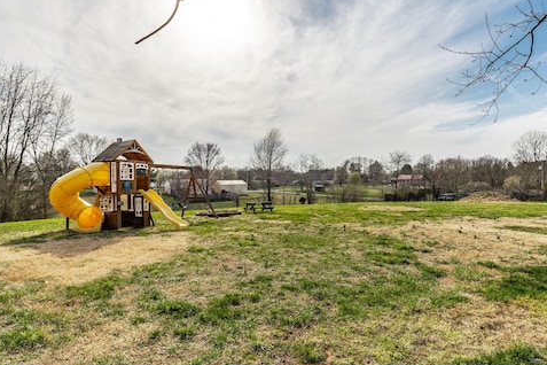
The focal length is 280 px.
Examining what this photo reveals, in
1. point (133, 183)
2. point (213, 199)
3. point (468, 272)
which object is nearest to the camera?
point (468, 272)

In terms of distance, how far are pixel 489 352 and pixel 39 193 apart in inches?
1107

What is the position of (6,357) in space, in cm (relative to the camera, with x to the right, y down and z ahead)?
(-284, 188, 335)

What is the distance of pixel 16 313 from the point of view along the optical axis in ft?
14.5

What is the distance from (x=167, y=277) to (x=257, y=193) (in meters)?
50.5

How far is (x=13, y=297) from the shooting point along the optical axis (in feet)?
16.5

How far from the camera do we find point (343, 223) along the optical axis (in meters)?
12.6

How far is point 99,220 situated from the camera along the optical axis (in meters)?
11.7

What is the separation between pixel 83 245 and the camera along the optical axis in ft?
29.9

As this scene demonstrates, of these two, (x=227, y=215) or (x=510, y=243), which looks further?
(x=227, y=215)

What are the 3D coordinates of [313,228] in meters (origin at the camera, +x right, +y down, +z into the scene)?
(1.68, 1.86, 11.15)

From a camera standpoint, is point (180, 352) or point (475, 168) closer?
point (180, 352)

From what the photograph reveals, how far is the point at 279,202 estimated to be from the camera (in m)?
38.1

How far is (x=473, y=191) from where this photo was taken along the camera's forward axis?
39.2 meters

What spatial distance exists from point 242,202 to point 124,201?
80.9 ft

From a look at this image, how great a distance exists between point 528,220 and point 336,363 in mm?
14144

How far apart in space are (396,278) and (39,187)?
27.0m

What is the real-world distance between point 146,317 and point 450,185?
4458 cm

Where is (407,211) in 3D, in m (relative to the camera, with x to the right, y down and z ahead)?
(8.40, 1.83, 16.71)

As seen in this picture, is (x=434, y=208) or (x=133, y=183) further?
(x=434, y=208)

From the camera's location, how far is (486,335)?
10.5 ft

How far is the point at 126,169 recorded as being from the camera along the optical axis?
12347 millimetres

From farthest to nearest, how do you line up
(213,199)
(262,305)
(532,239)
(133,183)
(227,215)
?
(213,199) > (227,215) > (133,183) > (532,239) > (262,305)
